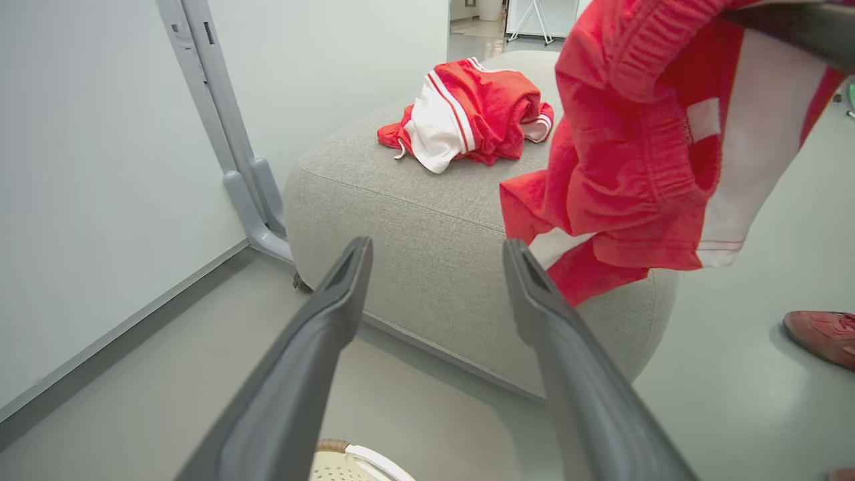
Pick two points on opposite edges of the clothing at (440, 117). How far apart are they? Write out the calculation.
Actual span ≈ 21.5 cm
Edge pixels: (383, 127), (540, 102)
Span in the image = sqrt((540 - 383)^2 + (127 - 102)^2) = 159 px
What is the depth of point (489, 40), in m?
3.46
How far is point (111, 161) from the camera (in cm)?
47.9
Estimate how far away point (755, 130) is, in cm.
14.6
